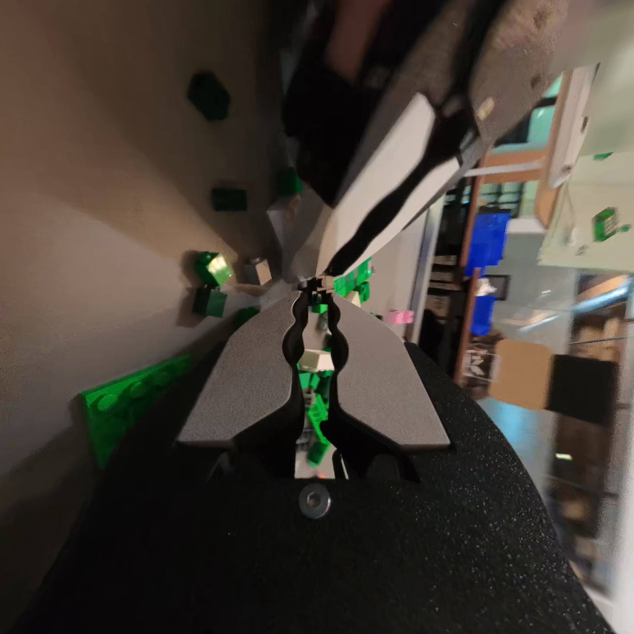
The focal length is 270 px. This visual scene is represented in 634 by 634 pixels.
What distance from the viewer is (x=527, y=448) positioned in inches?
121.11

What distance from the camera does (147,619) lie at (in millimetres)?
37

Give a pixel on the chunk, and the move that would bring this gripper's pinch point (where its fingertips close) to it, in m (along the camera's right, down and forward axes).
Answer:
[314, 284], offset (-0.002, -0.007, -0.004)

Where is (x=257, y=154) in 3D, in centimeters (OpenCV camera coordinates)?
(-2.6, -7.0, 11.5)

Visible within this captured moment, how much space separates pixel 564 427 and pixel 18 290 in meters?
4.22

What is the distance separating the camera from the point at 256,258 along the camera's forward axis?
0.389 ft

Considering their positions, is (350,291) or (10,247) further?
(350,291)

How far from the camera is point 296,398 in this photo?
0.07 m

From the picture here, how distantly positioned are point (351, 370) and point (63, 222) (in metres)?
0.09

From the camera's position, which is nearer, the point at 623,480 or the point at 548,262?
the point at 548,262

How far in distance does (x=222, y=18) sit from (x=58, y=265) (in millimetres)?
98

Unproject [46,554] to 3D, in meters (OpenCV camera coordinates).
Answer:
(-0.074, 0.065, 0.073)

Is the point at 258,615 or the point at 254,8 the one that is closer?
the point at 258,615

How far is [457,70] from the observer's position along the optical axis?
0.08m

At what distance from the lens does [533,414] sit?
3.08m

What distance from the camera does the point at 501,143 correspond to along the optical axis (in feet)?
8.53

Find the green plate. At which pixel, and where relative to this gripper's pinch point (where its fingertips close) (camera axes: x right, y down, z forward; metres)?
[130,394], offset (-0.057, 0.033, -0.063)

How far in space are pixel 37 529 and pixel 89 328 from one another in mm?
55

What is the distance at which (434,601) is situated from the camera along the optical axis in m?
0.04
